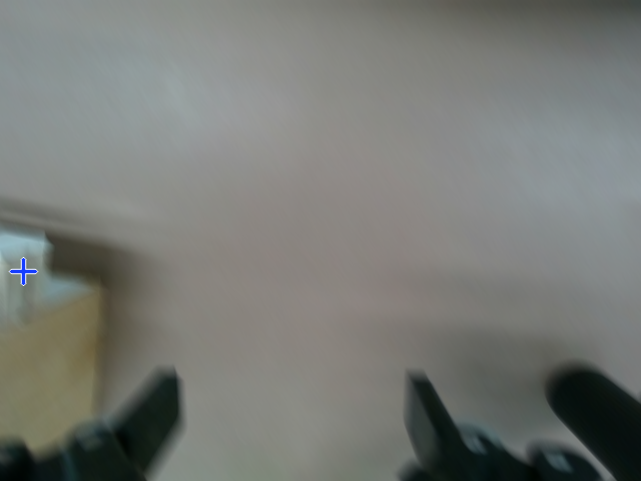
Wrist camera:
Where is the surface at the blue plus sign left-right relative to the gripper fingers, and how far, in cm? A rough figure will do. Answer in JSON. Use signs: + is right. {"right_cm": -32}
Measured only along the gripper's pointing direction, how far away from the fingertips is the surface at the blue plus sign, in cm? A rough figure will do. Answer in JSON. {"estimate_cm": 27}
